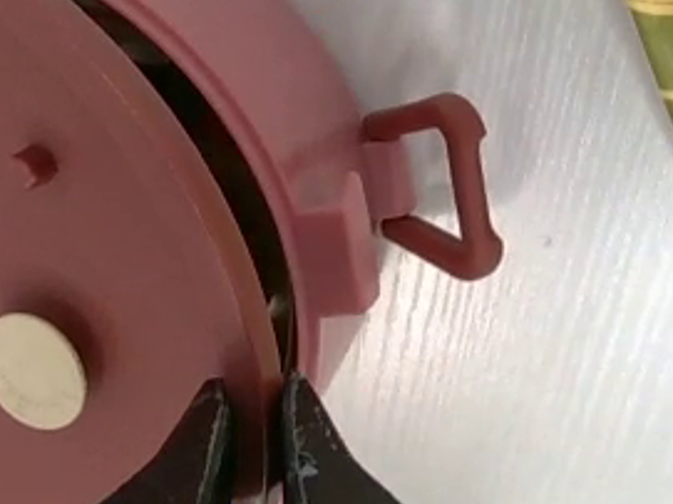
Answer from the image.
Can you tell if the spot at pixel (619, 381) is more than 20 in away from the camera?
=> No.
What's the camera's distance to the spot at pixel (619, 405)? No need to be exact. Answer in a sentence.
=> The camera is 9 in from the spot at pixel (619, 405).
How far off is the spot at pixel (525, 348) from whoever took this picture? No need to be exact. Tell me briefly.
=> 9 in, roughly.
